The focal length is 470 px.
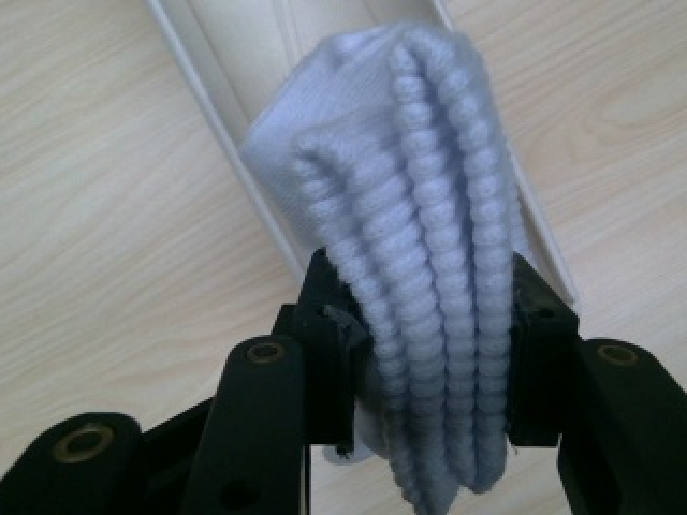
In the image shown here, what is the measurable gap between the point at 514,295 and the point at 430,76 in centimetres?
4.1

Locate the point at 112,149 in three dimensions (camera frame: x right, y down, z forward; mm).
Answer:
(-142, -67, 296)

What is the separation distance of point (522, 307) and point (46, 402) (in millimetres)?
323

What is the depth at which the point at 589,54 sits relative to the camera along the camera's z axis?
284 mm

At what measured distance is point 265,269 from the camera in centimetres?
29.6

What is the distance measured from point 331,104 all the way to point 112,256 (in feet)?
0.81

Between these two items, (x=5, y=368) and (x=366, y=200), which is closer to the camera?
(x=366, y=200)

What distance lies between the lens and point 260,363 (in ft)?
0.24

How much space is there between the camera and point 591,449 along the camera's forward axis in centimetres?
6.6

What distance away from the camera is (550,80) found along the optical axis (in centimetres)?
28.6

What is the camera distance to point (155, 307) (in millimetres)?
299

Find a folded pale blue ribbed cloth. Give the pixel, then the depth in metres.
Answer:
(424, 234), 0.082 metres

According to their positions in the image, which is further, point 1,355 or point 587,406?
point 1,355

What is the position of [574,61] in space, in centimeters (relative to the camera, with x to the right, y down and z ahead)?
(14.6, -12.5, 28.5)

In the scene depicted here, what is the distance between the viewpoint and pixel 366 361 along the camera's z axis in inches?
3.46

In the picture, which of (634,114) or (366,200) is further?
(634,114)

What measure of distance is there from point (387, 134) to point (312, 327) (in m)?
0.04

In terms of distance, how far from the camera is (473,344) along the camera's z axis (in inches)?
3.20
